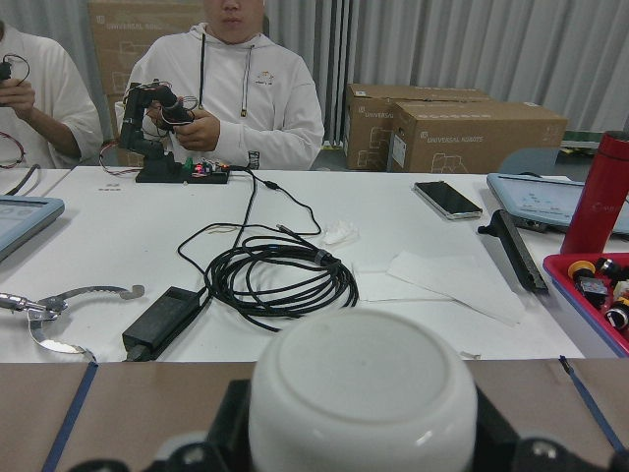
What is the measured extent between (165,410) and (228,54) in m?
1.113

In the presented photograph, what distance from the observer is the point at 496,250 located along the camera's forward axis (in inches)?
32.12

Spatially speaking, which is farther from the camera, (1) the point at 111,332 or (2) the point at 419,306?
(2) the point at 419,306

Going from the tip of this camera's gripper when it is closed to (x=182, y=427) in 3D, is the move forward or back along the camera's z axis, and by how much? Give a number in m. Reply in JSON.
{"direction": "forward", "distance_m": 0.235}

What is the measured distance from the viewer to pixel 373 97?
2811 millimetres

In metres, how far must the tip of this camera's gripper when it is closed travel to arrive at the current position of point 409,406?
0.057

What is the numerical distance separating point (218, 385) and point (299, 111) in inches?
39.66

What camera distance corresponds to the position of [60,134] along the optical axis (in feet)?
4.079

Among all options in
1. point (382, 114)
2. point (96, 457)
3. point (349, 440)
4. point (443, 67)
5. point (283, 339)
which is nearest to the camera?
point (349, 440)

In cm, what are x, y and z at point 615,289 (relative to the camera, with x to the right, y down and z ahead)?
(44.4, 8.0, 67.6)

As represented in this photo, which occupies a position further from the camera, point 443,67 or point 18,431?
point 443,67

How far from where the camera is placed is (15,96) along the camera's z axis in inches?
41.94

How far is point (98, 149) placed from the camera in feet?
4.606

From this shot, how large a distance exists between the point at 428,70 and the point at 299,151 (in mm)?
2235

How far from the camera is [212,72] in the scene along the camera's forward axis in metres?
1.285

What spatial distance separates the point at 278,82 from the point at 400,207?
23.20 inches

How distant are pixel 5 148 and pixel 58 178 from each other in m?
0.277

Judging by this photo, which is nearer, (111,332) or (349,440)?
(349,440)

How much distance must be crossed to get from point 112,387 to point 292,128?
1.000 meters

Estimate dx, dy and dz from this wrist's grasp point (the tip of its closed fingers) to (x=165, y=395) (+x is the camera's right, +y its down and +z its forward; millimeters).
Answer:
(-151, 90, 262)

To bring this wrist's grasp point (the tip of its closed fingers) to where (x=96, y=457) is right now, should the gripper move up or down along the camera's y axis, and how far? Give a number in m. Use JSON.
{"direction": "down", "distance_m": 0.121}

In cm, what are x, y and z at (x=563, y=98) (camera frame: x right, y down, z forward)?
(179.8, -99.9, 331.7)

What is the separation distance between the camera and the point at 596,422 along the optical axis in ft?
1.372

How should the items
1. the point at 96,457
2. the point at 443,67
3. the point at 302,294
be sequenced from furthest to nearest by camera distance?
the point at 443,67 > the point at 302,294 > the point at 96,457

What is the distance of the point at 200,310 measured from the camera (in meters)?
0.634

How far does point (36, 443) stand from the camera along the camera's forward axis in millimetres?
374

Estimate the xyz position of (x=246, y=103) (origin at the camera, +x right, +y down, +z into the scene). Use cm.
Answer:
(-19.7, -37.1, 128.1)
